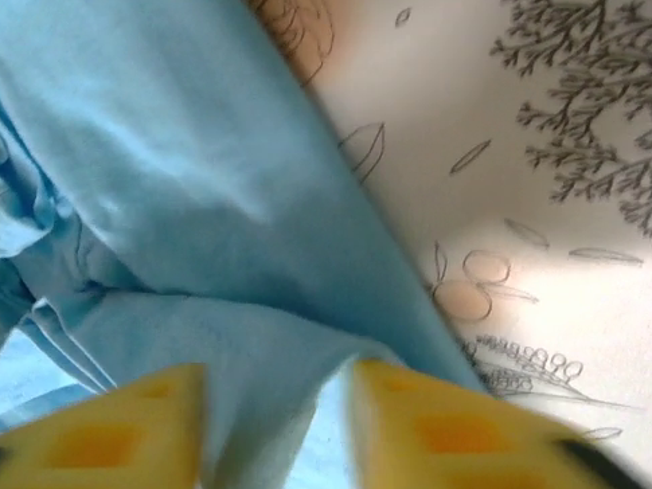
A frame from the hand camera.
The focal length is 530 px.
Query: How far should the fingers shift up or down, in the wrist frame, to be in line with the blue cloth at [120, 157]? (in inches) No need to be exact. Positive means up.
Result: 1
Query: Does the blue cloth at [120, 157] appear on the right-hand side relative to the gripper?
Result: no
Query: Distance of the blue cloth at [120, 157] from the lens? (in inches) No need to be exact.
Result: 5
